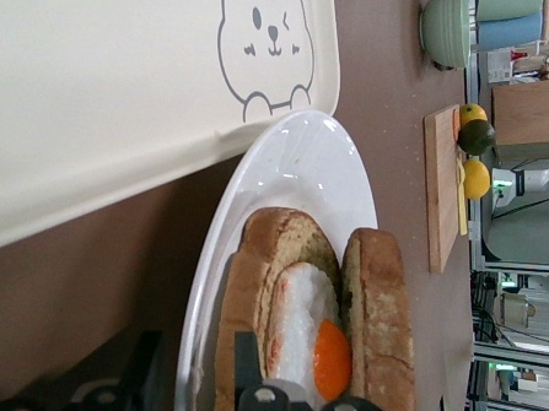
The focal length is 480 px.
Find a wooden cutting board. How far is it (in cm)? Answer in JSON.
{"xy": [447, 222], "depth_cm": 77.2}
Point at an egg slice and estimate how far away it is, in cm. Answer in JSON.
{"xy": [307, 346], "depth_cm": 20.3}
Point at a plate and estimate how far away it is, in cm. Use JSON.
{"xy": [305, 165], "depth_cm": 23.8}
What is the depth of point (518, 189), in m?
2.232
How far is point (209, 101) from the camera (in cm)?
20.1
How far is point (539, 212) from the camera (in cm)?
220.9
